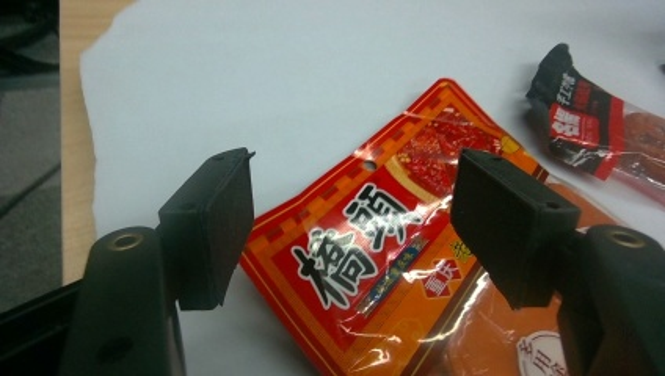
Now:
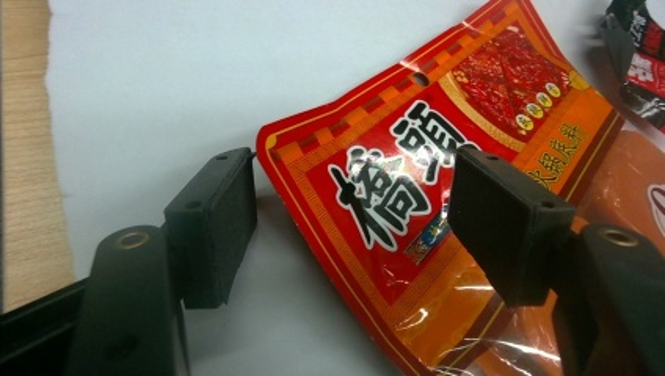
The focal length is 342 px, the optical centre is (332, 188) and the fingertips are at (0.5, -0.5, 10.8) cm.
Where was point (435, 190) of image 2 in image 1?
[381, 256]
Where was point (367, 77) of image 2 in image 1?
[326, 170]
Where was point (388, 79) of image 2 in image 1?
[342, 169]
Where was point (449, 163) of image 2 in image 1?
[393, 232]
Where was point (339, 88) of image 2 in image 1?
[302, 183]
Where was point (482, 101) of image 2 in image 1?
[422, 175]
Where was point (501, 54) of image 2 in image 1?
[439, 132]
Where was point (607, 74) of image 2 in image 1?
[539, 134]
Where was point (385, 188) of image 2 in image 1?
[339, 259]
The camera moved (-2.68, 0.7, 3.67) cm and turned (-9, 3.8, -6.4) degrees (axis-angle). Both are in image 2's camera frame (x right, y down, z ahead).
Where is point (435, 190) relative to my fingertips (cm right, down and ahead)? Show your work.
Match in image 1: (381, 256)
Lens distortion: small
With the camera's turn undone = (381, 256) rotated by (9, -3.8, 6.4) degrees = (353, 205)
Shift in x = 353 - 435 = -82 px
Pixels from centre = 353 - 332 = 21 px
Depth = (focal length × move right - pixels from centre × move ahead) / shift = (342 × (-2.68) - 21 × 3.67) / (-82) = (-916.56 - 77.07) / (-82) = -993.63 / (-82) = 12.1 cm
Right of the camera = (x - centre x) × depth / focal length = (435 - 332) × 12.1 / 342 = 3.6 cm
Down from the camera = (y - centre y) × depth / focal length = (190 - 188) × 12.1 / 342 = 0.1 cm
Offset = (right, down, depth) - fingertips = (3.6, 0.1, 12.1) - (0.5, -0.5, 10.8) = (3.1, 0.6, 1.3) cm
Between the fingers? maybe
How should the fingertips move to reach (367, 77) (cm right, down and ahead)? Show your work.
Match in image 1: (326, 170)
Lens distortion: small
With the camera's turn undone = (326, 170) rotated by (9, -3.8, 6.4) degrees = (308, 113)
Shift in x = 308 - 367 = -59 px
Pixels from centre = 308 - 332 = -24 px
Depth = (focal length × move right - pixels from centre × move ahead) / shift = (342 × (-2.68) - (-24) × 3.67) / (-59) = (-916.56 - (-88.08)) / (-59) = -828.48 / (-59) = 14.0 cm
Right of the camera = (x - centre x) × depth / focal length = (367 - 332) × 14.0 / 342 = 1.4 cm
Down from the camera = (y - centre y) × depth / focal length = (77 - 188) × 14.0 / 342 = -4.5 cm
Offset = (right, down, depth) - fingertips = (1.4, -4.5, 14.0) - (0.5, -0.5, 10.8) = (0.9, -4.0, 3.2) cm
Between the fingers? no
